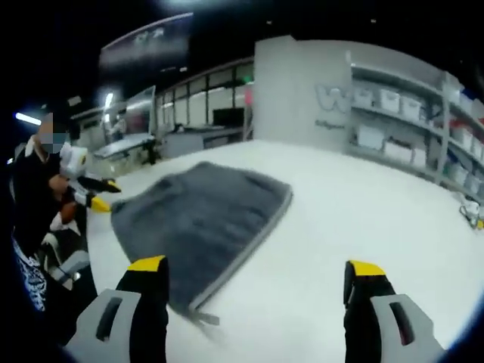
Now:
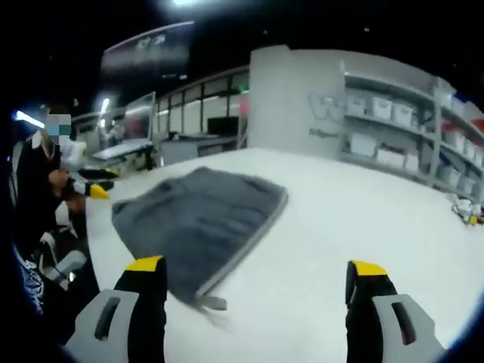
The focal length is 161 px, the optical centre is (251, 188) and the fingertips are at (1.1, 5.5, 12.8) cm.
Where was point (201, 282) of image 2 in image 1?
[195, 293]
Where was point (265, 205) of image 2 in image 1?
[267, 204]
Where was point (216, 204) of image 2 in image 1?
[216, 204]
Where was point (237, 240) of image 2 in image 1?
[235, 245]
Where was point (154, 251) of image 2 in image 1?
[152, 253]
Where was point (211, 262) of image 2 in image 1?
[207, 271]
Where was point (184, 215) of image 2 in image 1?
[183, 215]
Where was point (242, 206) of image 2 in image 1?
[242, 206]
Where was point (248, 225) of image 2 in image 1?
[248, 228]
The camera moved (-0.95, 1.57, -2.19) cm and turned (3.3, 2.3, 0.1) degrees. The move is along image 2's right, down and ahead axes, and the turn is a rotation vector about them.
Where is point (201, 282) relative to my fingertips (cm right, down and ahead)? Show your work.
In image 1: (195, 293)
Lens distortion: too large to triangulate
Estimated depth ~ 15.7 cm
Right of the camera ~ -5.8 cm
Down from the camera ~ 10.8 cm
From the fingertips = (right, down, depth) - fingertips = (-5.8, 10.8, 15.7) - (1.1, 5.5, 12.8) = (-6.9, 5.3, 2.9) cm
If I closed now, would that point be between the fingertips? no
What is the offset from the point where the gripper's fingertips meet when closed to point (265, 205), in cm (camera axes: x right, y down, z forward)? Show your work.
In image 1: (267, 204)
Lens distortion: small
Corrected for the turn = (267, 204) rotated by (-3.3, -2.3, -0.1) degrees = (261, 213)
Shift in y = 213 - 205 = 8 px, too small to triangulate
Estimated depth ~ 34.9 cm
Right of the camera ~ 2.9 cm
Down from the camera ~ 3.6 cm
From the fingertips = (right, down, depth) - fingertips = (2.9, 3.6, 34.9) - (1.1, 5.5, 12.8) = (1.8, -1.9, 22.1) cm
If I closed now, would that point be between the fingertips? no
